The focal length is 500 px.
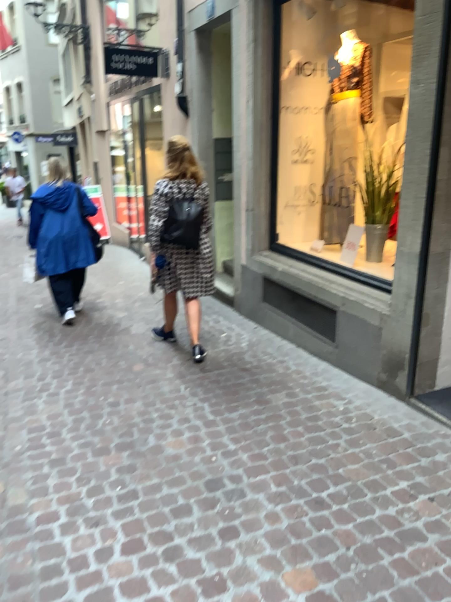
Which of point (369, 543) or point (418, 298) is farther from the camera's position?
point (418, 298)

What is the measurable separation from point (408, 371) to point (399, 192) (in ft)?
3.27

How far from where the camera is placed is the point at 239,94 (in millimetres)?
4172

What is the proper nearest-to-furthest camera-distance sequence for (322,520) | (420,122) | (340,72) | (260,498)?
(322,520) → (260,498) → (420,122) → (340,72)

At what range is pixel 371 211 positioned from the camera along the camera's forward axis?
12.4 feet

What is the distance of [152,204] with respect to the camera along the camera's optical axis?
3.59 m

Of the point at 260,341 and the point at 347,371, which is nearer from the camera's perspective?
the point at 347,371

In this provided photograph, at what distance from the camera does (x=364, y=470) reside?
2295 mm

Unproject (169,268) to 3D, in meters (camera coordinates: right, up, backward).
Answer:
(-0.41, 0.19, -3.72)

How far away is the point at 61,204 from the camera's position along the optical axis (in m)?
4.73

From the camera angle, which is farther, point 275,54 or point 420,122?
point 275,54

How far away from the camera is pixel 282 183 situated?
4586 mm

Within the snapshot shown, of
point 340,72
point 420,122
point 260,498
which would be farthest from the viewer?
point 340,72

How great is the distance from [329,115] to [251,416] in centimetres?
251

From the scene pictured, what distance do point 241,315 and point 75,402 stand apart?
2.03 m

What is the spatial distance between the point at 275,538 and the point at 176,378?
1.68 m

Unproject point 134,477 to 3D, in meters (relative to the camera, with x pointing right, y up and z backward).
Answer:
(-0.42, -0.85, -2.34)

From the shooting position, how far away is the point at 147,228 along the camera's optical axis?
3615 millimetres

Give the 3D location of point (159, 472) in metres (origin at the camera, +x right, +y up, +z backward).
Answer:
(-0.30, -0.84, -2.37)

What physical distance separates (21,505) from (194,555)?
85 cm

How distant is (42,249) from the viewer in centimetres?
476

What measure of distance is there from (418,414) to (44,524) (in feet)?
6.41

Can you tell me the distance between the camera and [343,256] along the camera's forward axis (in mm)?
3969
